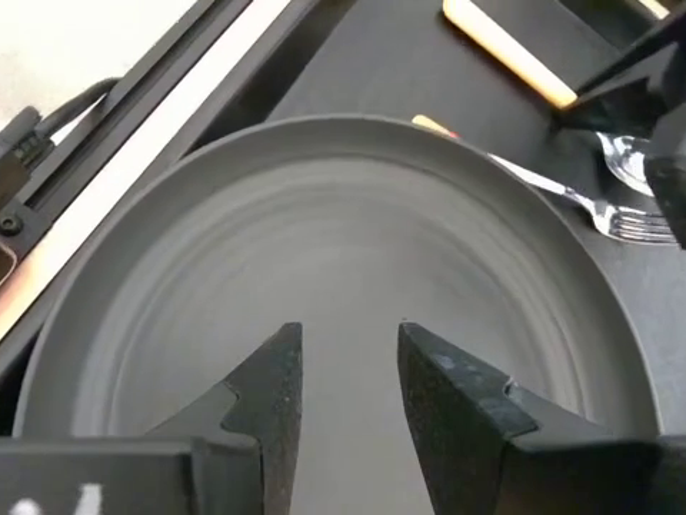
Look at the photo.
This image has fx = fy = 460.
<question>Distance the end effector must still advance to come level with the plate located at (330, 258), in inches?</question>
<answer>4.0</answer>
